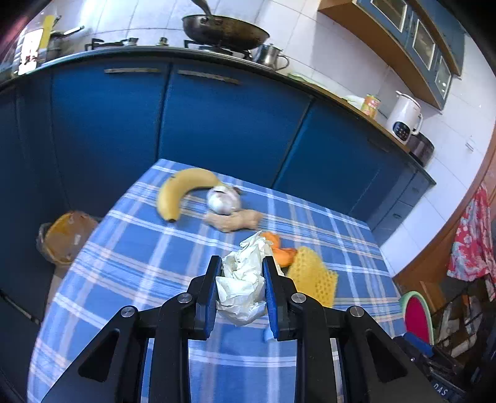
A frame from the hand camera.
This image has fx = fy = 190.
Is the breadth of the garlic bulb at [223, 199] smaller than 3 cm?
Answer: No
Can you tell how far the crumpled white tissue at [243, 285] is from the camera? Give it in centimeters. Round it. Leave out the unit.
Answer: 10
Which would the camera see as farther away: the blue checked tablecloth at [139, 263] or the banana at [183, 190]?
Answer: banana
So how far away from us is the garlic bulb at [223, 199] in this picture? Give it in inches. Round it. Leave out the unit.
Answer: 12
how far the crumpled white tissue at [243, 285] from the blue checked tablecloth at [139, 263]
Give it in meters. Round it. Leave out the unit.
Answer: 0.17
